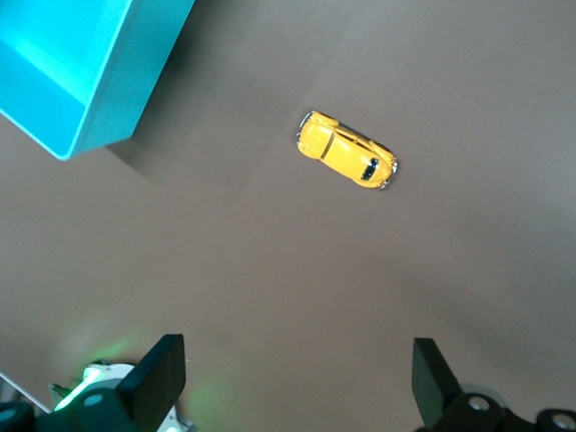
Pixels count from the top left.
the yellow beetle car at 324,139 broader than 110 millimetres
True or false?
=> false
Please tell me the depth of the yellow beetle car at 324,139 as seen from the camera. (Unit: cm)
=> 40.5
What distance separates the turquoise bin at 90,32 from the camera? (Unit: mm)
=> 464
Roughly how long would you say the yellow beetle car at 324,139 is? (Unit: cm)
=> 11.2
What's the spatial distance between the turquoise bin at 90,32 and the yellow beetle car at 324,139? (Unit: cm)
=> 32.0
